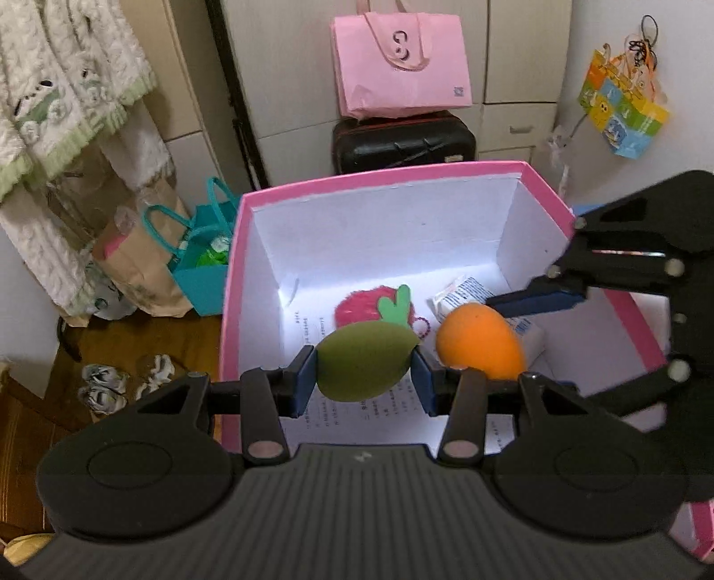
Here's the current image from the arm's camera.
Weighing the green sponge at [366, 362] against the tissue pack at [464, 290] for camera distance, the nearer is the green sponge.
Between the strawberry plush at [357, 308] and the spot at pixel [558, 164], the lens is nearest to the strawberry plush at [357, 308].
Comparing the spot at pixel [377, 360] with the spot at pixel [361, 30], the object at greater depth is the spot at pixel [361, 30].
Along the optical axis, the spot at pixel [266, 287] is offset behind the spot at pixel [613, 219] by 11.1 centimetres.
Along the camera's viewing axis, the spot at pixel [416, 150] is 74.5 centimetres out.
